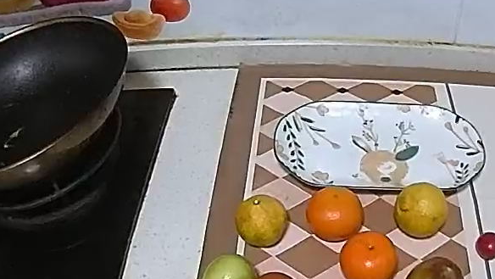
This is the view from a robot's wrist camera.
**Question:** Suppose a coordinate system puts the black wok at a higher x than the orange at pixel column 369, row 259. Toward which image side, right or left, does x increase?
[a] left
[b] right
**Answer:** a

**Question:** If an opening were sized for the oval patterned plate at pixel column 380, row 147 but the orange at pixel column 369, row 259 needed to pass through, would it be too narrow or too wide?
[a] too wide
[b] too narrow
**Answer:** a

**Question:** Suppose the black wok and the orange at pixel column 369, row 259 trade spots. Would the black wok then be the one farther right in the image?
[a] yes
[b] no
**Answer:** a

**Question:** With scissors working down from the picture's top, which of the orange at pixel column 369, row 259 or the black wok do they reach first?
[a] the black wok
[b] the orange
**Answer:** a

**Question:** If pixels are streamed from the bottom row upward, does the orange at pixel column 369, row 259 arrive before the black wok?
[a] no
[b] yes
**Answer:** b

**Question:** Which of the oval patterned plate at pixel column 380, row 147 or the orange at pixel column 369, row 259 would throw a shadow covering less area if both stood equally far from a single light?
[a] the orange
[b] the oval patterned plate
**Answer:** a

